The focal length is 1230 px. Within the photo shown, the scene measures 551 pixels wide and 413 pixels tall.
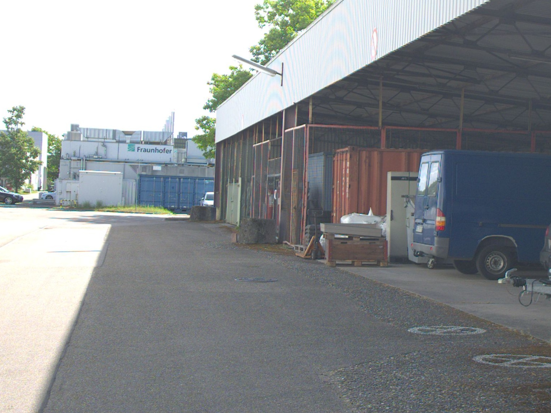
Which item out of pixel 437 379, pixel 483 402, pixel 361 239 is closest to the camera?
pixel 483 402

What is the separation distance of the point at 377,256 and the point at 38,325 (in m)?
12.3

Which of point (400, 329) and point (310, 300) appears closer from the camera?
point (400, 329)

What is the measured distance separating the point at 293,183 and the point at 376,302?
18.0m

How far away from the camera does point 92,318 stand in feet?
47.3

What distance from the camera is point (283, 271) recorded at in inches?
912

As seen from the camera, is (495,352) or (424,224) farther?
(424,224)

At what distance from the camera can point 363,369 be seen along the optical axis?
1080cm

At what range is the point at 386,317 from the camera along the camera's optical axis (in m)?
15.2

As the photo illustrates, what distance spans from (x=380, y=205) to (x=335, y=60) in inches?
143

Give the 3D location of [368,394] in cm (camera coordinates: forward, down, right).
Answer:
(940, 142, 71)

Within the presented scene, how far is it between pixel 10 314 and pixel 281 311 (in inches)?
133

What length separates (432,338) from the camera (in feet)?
42.9

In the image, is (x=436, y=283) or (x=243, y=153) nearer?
(x=436, y=283)

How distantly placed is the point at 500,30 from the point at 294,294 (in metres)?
11.6

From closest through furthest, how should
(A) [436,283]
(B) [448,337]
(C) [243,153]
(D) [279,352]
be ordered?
(D) [279,352] < (B) [448,337] < (A) [436,283] < (C) [243,153]

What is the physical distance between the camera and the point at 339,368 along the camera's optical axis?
425 inches

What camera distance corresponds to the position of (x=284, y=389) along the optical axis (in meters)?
9.52

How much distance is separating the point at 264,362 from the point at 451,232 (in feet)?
36.7

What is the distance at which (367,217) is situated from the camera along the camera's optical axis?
27.9 metres

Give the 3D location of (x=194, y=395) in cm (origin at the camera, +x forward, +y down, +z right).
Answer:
(920, 141, -60)

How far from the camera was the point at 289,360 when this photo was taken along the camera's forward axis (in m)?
11.1

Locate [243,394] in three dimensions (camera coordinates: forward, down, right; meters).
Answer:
(9.28, 1.41, -0.24)
